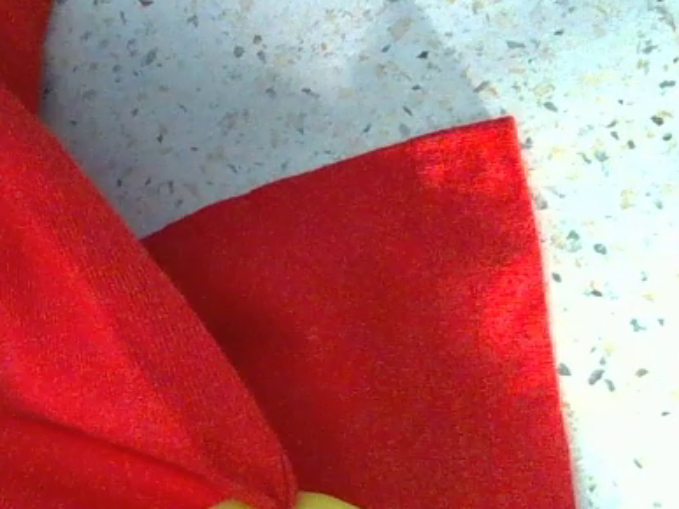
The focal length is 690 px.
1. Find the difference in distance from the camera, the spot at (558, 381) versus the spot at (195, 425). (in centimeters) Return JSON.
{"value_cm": 2.5}
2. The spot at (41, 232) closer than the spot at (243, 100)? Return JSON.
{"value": true}
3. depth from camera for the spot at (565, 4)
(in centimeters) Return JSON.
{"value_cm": 13.8}
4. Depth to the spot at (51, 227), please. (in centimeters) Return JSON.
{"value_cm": 12.1}
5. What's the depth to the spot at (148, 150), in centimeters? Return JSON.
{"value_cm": 15.0}
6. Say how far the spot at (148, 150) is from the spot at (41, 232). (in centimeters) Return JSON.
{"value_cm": 3.4}
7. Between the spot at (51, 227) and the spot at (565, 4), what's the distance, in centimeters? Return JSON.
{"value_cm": 10.6}
